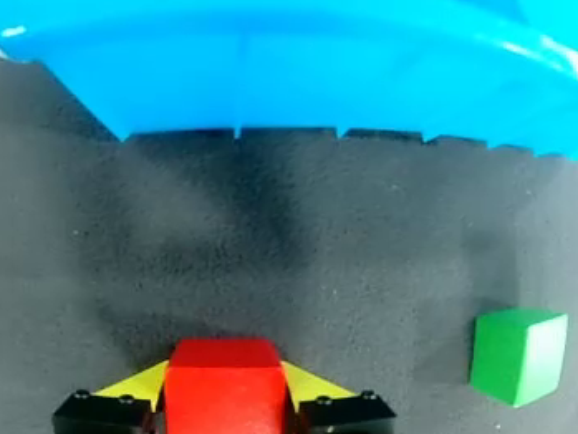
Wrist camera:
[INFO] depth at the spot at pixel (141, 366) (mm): 96
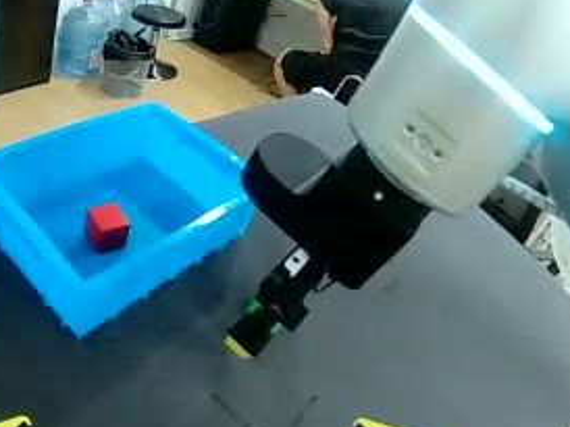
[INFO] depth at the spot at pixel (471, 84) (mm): 183
